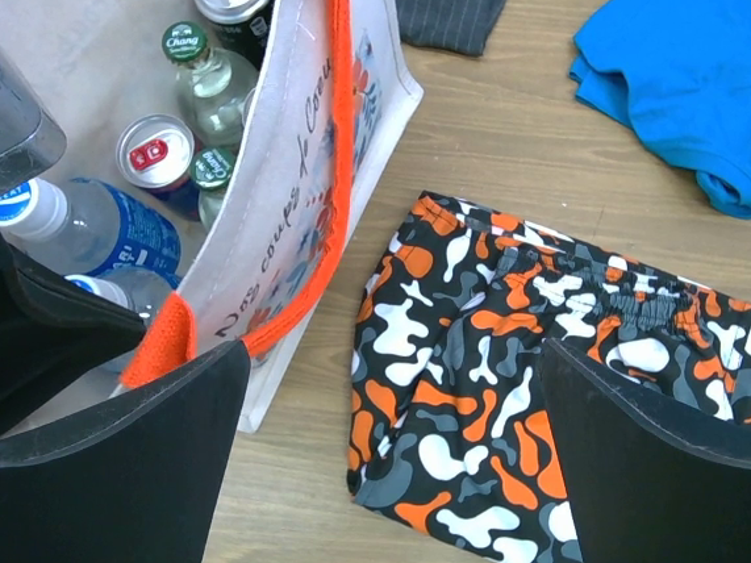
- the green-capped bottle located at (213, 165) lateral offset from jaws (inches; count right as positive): -4
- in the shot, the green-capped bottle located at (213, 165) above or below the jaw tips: above
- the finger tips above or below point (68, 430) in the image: above
